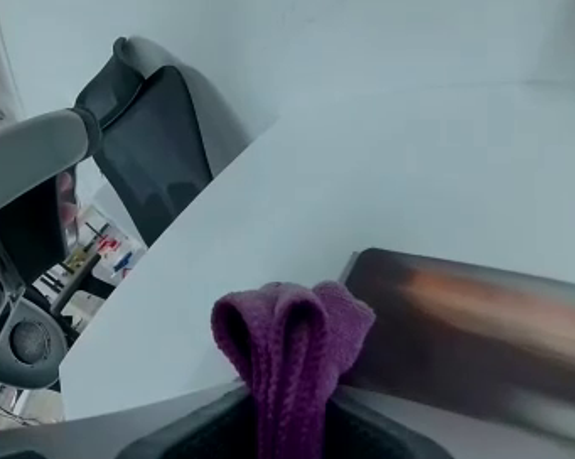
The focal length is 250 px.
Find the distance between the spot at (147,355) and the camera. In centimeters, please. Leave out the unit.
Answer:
20.0
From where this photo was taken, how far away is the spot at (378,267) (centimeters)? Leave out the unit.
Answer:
15.4
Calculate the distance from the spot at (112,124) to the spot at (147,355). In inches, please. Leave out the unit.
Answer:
31.0
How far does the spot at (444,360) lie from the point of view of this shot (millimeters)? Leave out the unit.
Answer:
97
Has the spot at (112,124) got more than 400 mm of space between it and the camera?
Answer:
Yep
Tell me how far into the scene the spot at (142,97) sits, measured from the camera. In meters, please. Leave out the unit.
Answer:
0.601
